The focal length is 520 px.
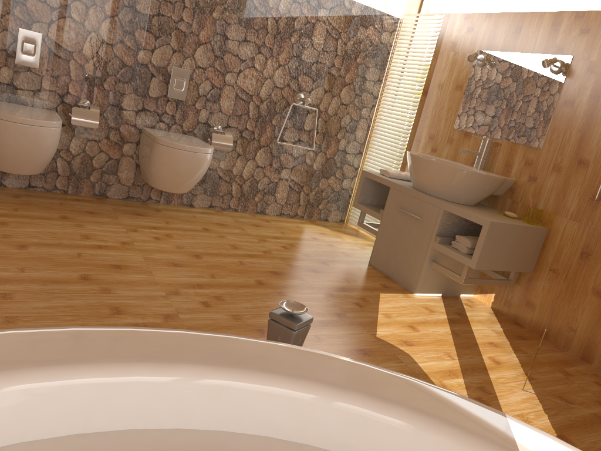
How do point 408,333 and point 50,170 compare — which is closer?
point 408,333

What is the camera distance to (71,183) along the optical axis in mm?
3309

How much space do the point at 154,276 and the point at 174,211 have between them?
1235 mm

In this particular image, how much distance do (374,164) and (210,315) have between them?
2464 mm

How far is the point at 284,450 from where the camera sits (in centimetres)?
45

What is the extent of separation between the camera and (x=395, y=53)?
13.7 feet

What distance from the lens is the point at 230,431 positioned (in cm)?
46

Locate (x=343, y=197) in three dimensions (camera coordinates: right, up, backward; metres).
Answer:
(0.36, 0.23, -4.38)

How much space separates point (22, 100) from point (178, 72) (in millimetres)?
939

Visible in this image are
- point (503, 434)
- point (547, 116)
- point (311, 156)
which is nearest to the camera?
point (503, 434)

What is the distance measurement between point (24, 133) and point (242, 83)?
4.94 feet

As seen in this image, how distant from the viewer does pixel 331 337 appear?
2221mm

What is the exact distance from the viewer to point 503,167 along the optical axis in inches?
126

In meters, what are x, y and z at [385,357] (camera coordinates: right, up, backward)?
(0.35, -0.55, -2.16)

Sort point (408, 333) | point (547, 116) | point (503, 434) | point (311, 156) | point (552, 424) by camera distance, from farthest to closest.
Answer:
1. point (311, 156)
2. point (547, 116)
3. point (408, 333)
4. point (552, 424)
5. point (503, 434)

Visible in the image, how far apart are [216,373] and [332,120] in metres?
3.78

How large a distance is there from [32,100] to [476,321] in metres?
2.85

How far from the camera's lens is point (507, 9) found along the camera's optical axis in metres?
3.45

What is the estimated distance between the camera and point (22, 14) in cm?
290

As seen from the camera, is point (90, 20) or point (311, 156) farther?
point (311, 156)

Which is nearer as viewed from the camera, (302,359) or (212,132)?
(302,359)

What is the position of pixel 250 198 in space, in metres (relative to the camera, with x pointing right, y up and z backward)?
(-0.38, 0.21, -3.96)

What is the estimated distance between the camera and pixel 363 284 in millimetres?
3014
